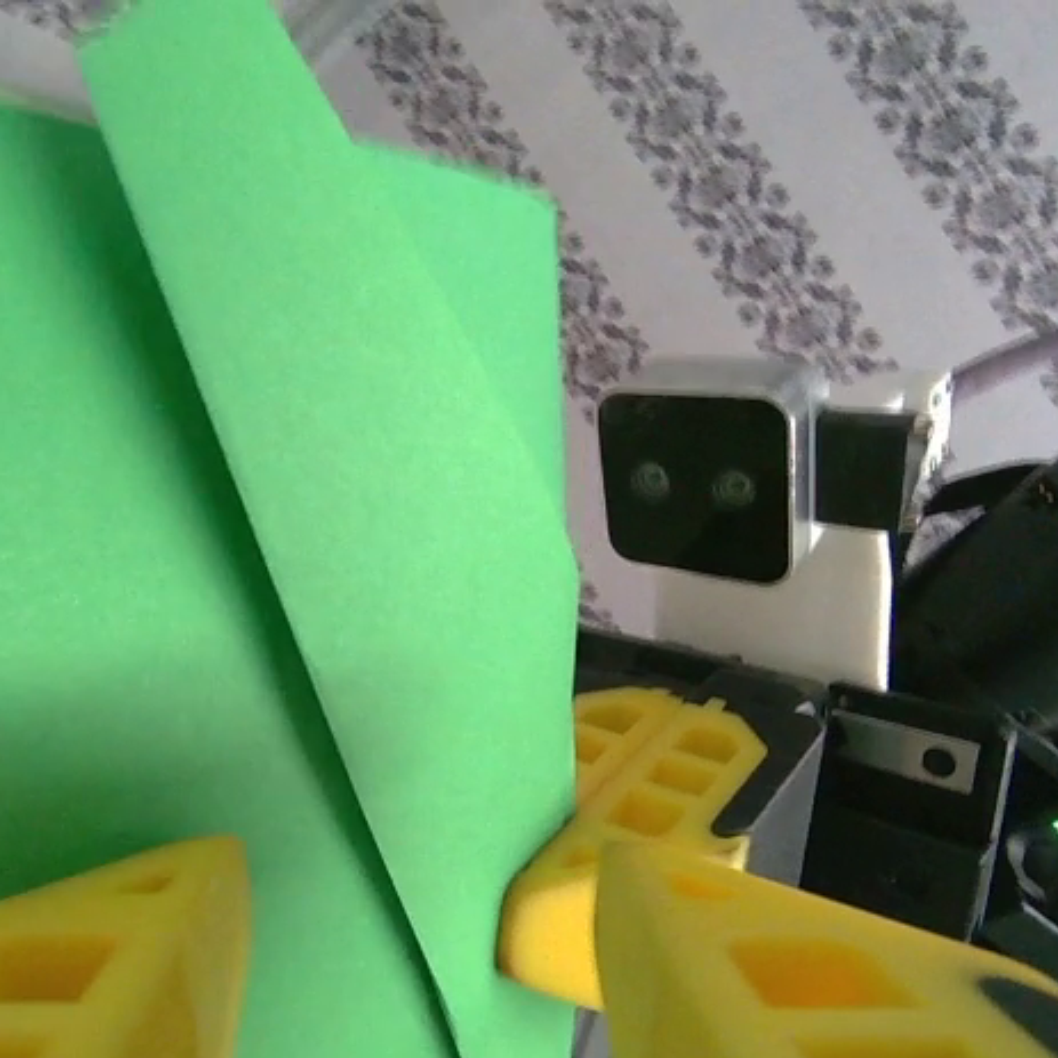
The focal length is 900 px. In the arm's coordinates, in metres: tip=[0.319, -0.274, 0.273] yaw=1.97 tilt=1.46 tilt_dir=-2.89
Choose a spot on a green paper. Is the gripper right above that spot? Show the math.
Green paper: pixel (391, 485)
Spot straight below the gripper: (279, 950)
Offset right in the image ≈ -0.026 m (measured parallel to the ground, though from here the point appears right of the landing spot)
Offset up in the image ≈ 0.031 m
Image right, in the arm's axes = (cos(yaw), sin(yaw)) = (cos(1.97), sin(1.97)) = (-0.389, 0.921)
Image up, in the arm's axes = (-sin(yaw), cos(yaw)) = (-0.921, -0.389)
Move = offset right × image right + offset up × image up = -0.026 × (-0.389, 0.921) + 0.031 × (-0.921, -0.389) = (-0.018, -0.036) m
Target = tip + move = (0.319, -0.274) + (-0.018, -0.036) = (0.301, -0.310) m
Length of the move = √((-0.018)² + (-0.036)²) = 0.040 m
Lined up (within 0.02 m)? 0.040 ≥ 0.02, so no
